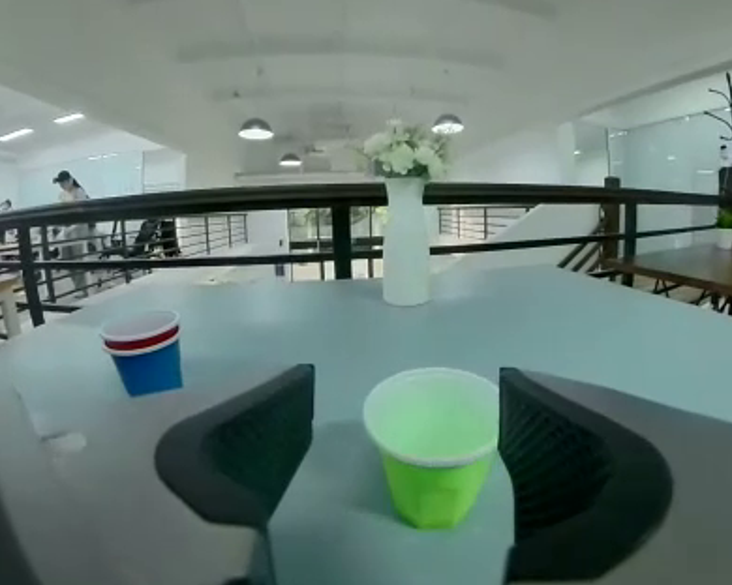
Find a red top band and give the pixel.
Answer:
[143, 342]

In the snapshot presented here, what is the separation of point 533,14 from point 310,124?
519.8cm

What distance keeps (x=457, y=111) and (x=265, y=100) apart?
4.362 metres

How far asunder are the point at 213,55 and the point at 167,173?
2.732 m

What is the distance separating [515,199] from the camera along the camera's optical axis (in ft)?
3.095

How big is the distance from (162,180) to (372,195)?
21.026 feet

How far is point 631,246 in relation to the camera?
110.9 cm

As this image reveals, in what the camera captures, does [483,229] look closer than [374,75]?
No

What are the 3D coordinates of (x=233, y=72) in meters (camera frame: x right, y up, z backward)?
(-2.499, 3.746, -3.921)

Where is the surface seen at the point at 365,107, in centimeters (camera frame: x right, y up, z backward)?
(-10.9, 415.6, -558.6)

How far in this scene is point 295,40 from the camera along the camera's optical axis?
11.053ft

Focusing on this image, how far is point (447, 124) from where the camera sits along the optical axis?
157.22 inches

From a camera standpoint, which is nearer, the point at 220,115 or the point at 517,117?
the point at 517,117

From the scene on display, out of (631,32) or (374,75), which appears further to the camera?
(374,75)

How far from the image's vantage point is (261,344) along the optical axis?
0.427 m

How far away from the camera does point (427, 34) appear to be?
321.9 cm

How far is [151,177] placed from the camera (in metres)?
5.049

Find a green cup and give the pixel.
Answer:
(438, 445)

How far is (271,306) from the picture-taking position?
0.590 meters
